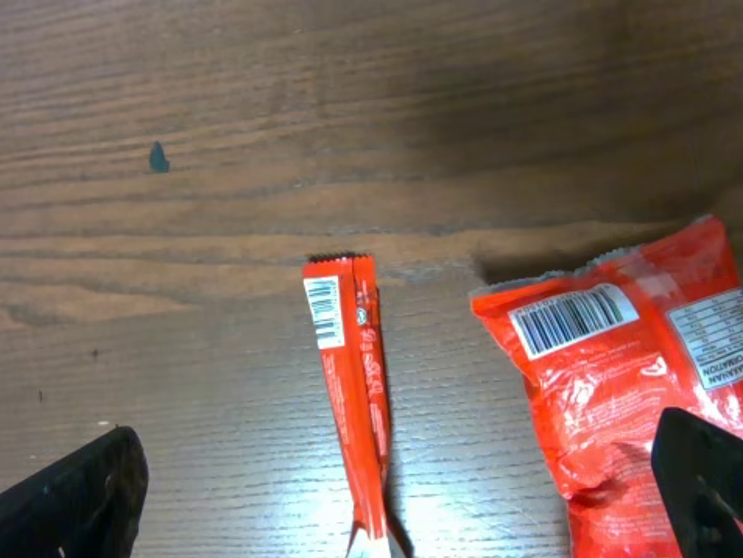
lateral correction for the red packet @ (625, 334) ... right
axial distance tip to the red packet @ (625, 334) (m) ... 0.092
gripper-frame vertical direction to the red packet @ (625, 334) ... down
